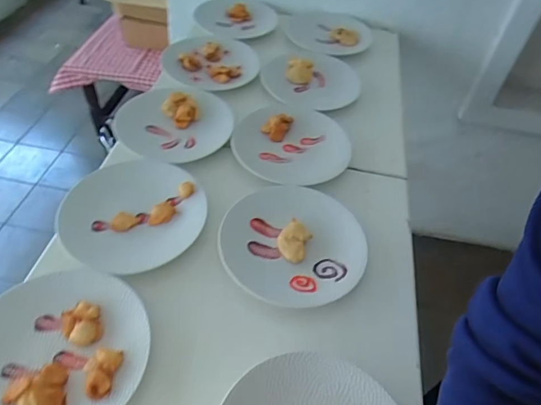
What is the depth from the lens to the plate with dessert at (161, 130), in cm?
73.7
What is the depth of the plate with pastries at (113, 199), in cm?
60.0
